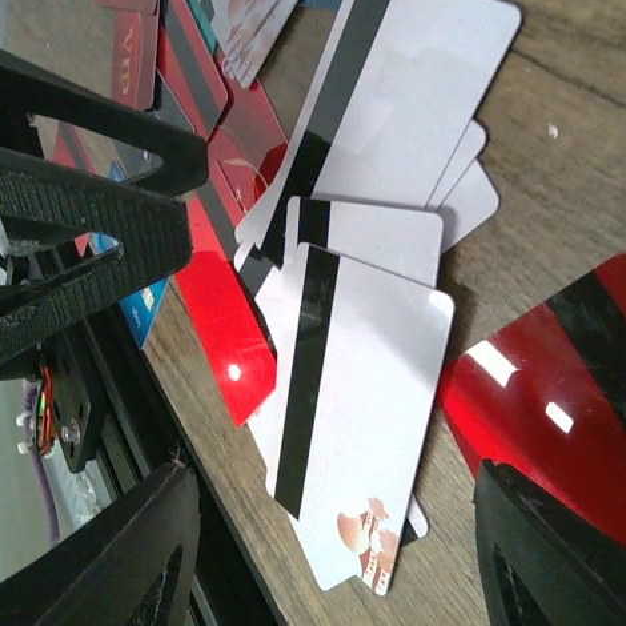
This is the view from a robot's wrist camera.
Input: Sideways bump of the red credit card at <594, 393> with the gripper: leading edge is left or right, camera view? Return JSON.
Output: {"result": "right"}
Input: If the robot collected items in top-down order as shown in the photo, which of the white credit card at <408, 65> or the red credit card at <594, 393> would be collected later? Return JSON.
Output: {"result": "the red credit card"}
Input: Which of the red credit card at <594, 393> or the white credit card at <408, 65> could be slid right, as the camera sees it, without getting any closer to the other? Return JSON.
Output: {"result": "the red credit card"}
Input: Which side of centre would the white credit card at <408, 65> appear on in a copy of this photo wrongly mirrored left-to-right twice, left or right? Return JSON.
Output: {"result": "right"}
